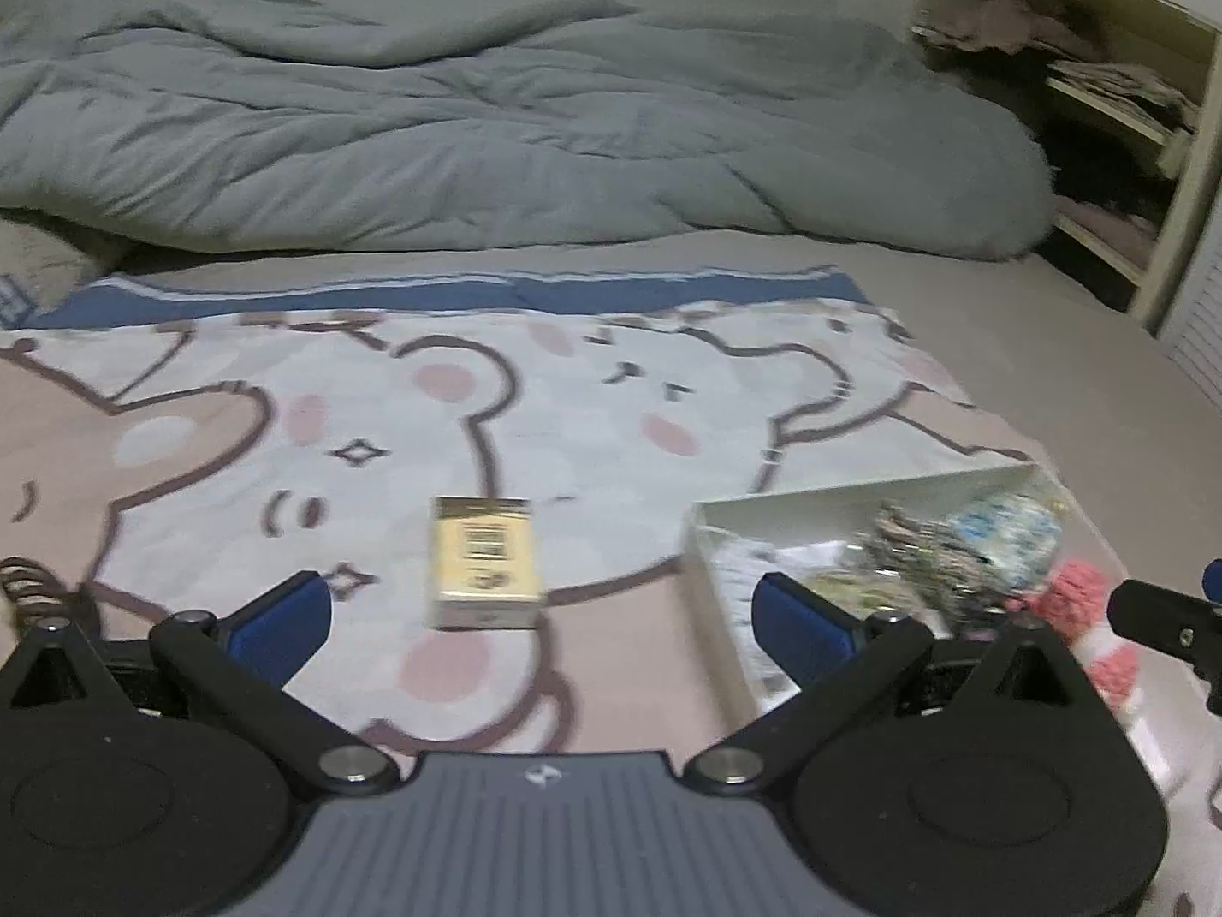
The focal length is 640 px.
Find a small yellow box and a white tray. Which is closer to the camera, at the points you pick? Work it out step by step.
Small yellow box: at (488, 564), depth ≈ 32.2 cm
White tray: at (869, 494), depth ≈ 36.8 cm
Compare the depths: 32.2 < 36.8
Answer: small yellow box
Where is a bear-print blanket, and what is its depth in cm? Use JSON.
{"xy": [201, 455], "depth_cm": 38.5}
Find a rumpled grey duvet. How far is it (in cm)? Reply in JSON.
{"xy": [458, 130], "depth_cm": 69.0}
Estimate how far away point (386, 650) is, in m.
0.300
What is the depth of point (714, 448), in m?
0.454
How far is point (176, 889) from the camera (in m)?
0.037
